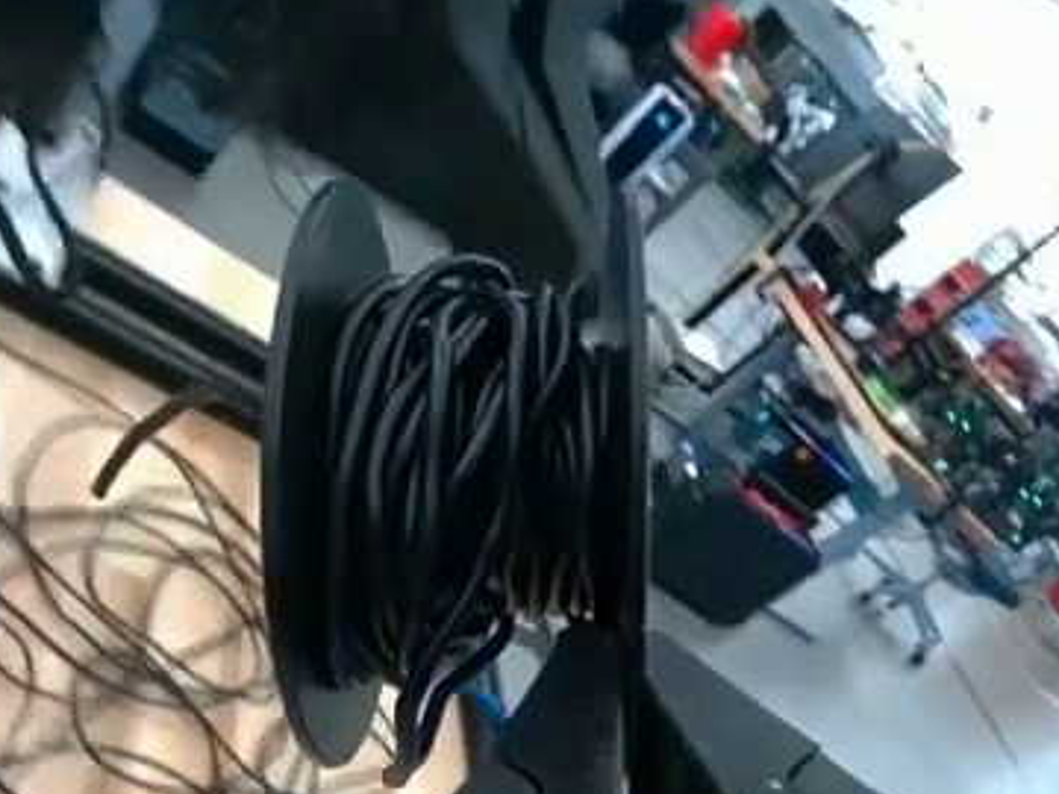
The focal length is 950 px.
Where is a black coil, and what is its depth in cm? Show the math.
Position in the image: (469, 401)
Edges: (327, 516), (604, 527)
Size in pixels = √((604 − 327)² + (527 − 516)²) = 277 px
Physical size ≈ 3.2 cm
Depth = focal length × physical size / size in pixels = 950 × 3.2 / 277 = 11.0 cm
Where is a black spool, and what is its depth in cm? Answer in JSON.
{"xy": [298, 521], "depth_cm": 11.0}
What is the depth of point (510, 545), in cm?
11.2
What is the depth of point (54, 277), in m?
0.487
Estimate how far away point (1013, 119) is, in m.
4.175
